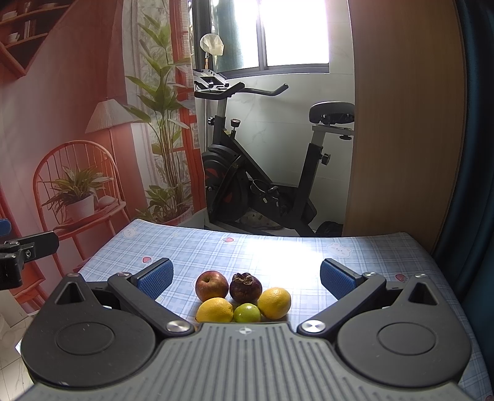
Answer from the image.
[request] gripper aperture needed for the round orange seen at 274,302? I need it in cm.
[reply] 5.9 cm
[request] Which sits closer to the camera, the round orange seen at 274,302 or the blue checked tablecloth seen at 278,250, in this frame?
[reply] the round orange
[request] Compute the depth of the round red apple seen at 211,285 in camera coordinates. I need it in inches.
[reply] 15.4 in
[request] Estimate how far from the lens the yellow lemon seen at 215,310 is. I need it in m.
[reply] 0.345 m
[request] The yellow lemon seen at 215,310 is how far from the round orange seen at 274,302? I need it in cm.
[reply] 9.8 cm
